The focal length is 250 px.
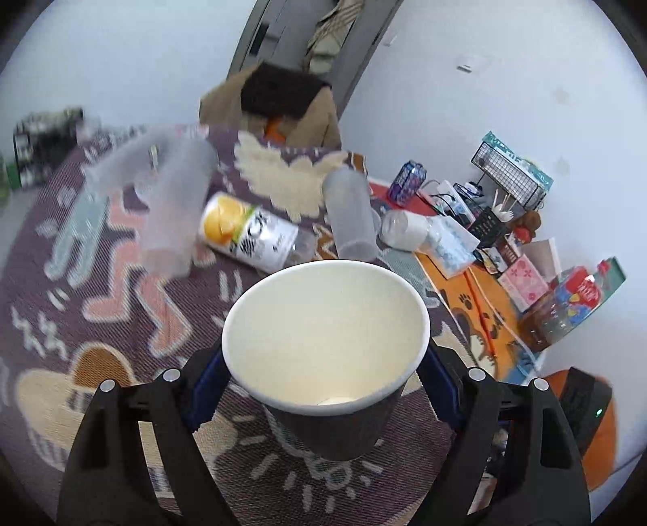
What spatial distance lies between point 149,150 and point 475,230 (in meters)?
0.831

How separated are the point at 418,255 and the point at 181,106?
1.660 meters

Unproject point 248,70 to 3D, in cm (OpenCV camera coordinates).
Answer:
(-30.7, -77.4, 76.9)

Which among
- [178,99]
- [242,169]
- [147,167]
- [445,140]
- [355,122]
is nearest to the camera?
[147,167]

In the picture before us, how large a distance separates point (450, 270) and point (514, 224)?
0.448m

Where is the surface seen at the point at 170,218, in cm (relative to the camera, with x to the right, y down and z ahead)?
(-15.8, -4.2, 22.1)

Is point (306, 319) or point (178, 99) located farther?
point (178, 99)

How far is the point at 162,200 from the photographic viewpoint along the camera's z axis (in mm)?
227

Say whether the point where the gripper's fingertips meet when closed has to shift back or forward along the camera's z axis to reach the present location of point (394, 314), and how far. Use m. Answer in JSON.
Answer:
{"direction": "back", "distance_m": 0.030}

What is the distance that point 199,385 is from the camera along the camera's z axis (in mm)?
69

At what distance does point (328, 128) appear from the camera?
81.3 centimetres

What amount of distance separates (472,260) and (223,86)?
3.451ft

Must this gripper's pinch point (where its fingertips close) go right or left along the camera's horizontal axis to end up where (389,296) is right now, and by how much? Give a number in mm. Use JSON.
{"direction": "right", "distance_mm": 30}

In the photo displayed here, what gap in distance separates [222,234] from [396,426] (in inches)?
11.03

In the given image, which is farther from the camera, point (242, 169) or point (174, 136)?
point (242, 169)

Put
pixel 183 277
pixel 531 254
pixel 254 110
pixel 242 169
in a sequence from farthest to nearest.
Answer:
pixel 254 110
pixel 531 254
pixel 242 169
pixel 183 277

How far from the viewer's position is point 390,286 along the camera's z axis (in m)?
0.109

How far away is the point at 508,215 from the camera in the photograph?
0.560 meters

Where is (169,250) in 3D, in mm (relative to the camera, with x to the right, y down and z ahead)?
(-147, -8, 206)

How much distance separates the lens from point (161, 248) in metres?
0.200

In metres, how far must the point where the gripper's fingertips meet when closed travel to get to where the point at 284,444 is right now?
0.137

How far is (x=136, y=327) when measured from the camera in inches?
7.09

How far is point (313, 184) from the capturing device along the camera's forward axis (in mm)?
480

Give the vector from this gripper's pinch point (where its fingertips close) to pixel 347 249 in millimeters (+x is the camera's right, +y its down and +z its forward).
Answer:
(33, -48, 205)

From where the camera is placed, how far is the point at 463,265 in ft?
1.454

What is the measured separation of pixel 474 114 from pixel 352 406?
119.4 centimetres
